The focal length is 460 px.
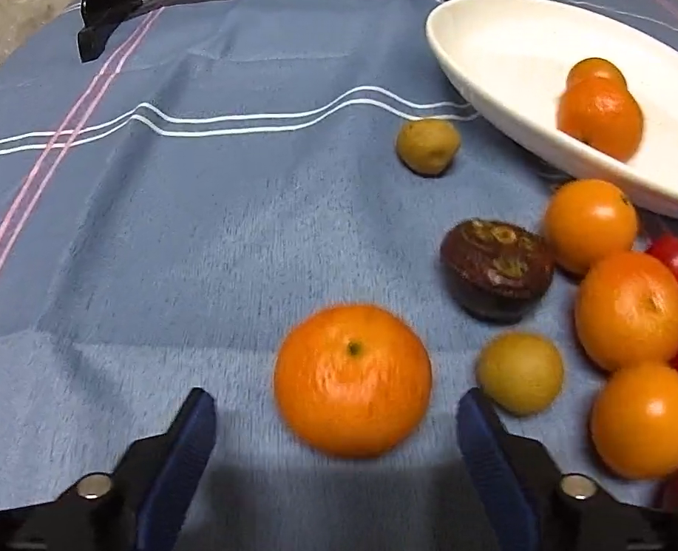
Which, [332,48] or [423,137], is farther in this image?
[332,48]

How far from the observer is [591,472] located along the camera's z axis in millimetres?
118

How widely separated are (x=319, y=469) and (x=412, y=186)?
0.127 metres

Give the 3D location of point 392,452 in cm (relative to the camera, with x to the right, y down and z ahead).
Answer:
(1.6, 5.2, 12.6)

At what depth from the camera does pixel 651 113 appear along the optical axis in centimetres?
24.5

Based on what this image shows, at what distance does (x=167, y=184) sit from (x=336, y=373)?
0.135 metres

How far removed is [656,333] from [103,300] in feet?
0.640

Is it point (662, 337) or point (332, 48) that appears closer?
point (662, 337)

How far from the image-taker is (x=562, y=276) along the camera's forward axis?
6.50 inches

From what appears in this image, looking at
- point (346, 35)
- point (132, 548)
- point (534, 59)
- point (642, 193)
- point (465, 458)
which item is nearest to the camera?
point (132, 548)

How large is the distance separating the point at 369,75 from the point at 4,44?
4.246 feet

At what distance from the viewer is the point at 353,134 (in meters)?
0.210

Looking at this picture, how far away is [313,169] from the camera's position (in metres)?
0.201

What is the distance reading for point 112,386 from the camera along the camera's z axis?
0.134 m

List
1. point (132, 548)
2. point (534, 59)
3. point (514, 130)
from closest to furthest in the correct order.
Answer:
point (132, 548) < point (514, 130) < point (534, 59)

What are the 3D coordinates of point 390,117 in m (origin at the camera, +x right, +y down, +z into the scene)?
(0.026, -0.081, 0.223)

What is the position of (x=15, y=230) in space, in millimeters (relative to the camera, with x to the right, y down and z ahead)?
(-161, -23, 185)

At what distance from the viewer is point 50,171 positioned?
0.211 m

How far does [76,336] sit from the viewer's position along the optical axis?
0.143 metres

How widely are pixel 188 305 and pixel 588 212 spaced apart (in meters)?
0.149

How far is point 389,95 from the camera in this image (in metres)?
0.235

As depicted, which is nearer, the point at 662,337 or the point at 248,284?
the point at 662,337

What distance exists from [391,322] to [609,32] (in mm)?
347
